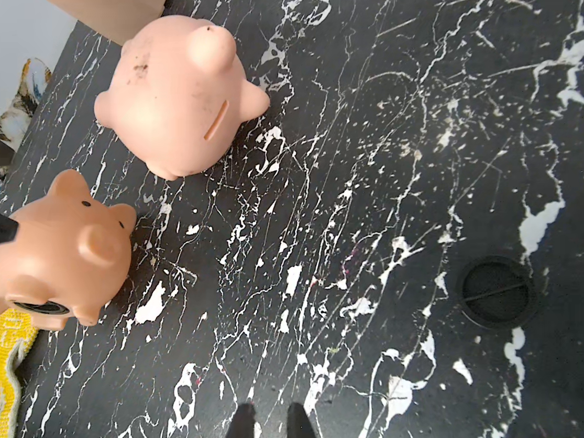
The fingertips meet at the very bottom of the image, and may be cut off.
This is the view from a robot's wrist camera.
[request] hmm, the loose plug... left of my hand or right? Reply in plain English.
[reply] I'm going with right.
[request] Please report the distance between the lens and the loose plug. Reply in plain English.
[reply] It's roughly 7.2 in from the lens.
